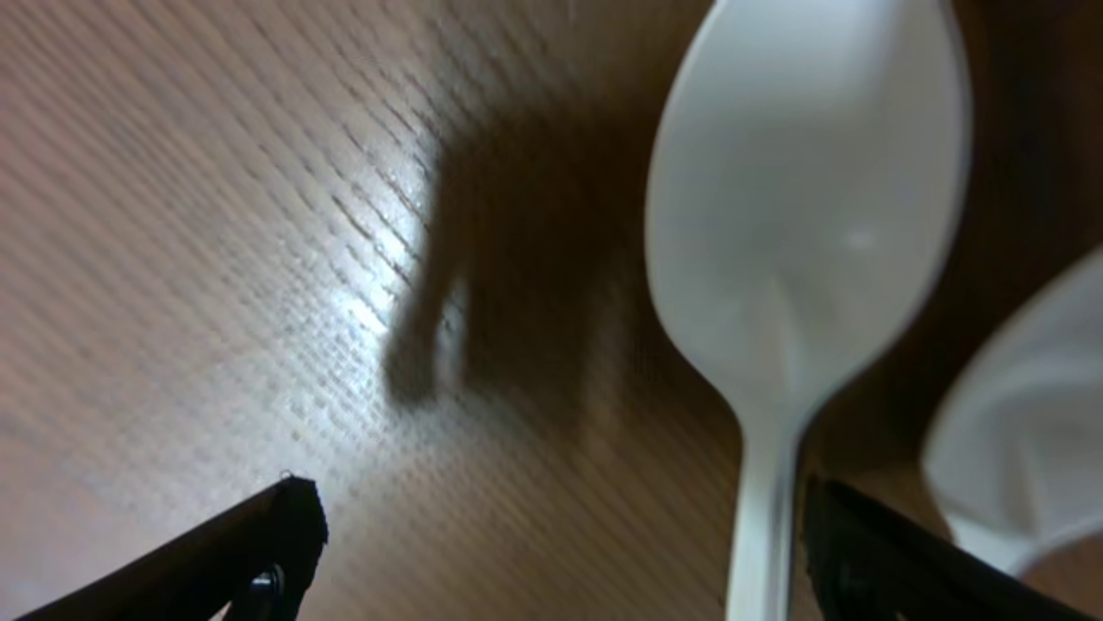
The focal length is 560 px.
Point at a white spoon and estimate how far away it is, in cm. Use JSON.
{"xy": [805, 181], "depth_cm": 7.9}
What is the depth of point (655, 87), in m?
0.077
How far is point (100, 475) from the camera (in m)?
0.132
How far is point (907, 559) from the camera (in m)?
0.067
